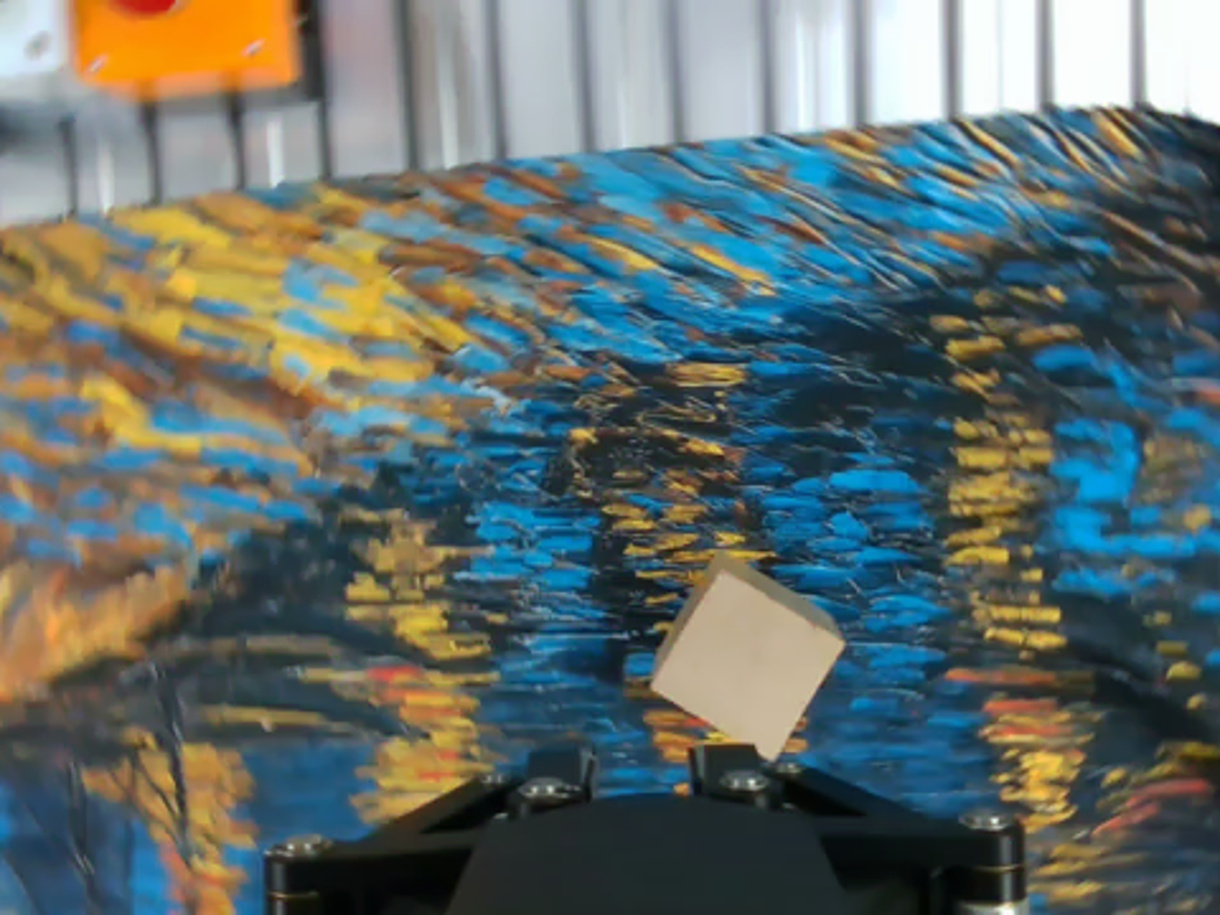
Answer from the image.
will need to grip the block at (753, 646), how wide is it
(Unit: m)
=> Around 0.06 m, I'd say.
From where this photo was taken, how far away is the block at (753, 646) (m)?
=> It's roughly 0.46 m from the lens.
